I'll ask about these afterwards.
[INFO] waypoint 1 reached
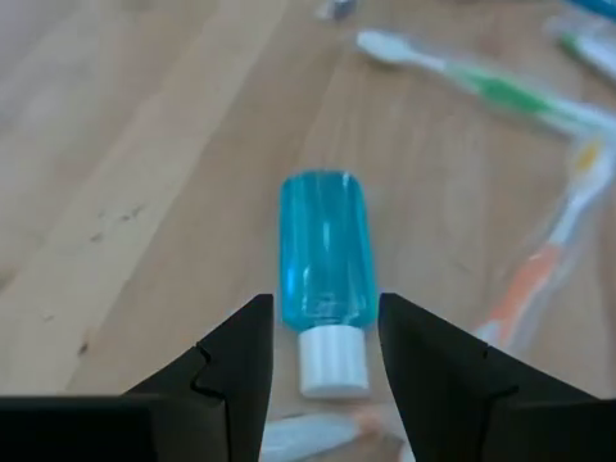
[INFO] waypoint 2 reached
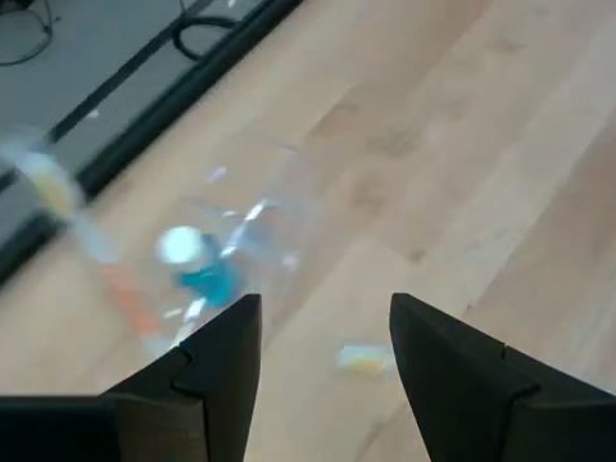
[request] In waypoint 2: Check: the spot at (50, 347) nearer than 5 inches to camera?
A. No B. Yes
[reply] A
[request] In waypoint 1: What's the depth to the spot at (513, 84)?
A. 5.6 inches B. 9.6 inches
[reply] B
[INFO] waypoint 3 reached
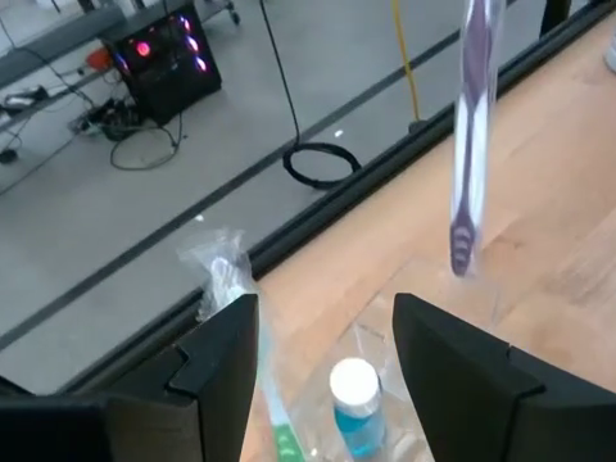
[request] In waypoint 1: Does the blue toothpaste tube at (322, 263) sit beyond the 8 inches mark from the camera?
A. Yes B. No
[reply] B
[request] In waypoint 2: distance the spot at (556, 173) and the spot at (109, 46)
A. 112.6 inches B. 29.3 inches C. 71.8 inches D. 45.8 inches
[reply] C
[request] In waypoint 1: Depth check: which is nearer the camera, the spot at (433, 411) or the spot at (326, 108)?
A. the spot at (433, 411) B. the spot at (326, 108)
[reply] A
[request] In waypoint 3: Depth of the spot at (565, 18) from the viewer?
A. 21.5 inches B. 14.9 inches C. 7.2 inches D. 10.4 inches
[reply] A
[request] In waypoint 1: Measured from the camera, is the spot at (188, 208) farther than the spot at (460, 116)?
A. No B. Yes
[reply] A
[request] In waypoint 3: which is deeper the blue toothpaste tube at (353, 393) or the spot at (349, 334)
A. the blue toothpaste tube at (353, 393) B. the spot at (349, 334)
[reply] B
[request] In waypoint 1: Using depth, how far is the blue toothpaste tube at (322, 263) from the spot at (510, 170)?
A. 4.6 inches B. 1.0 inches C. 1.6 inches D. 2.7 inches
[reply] A
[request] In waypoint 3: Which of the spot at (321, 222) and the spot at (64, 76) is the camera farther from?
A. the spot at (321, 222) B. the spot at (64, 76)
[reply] B
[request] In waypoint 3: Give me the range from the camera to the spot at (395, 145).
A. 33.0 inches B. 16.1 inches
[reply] B
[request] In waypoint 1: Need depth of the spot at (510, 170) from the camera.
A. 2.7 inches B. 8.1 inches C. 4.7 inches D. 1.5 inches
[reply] B
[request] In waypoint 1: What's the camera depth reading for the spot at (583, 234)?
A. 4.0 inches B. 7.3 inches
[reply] B
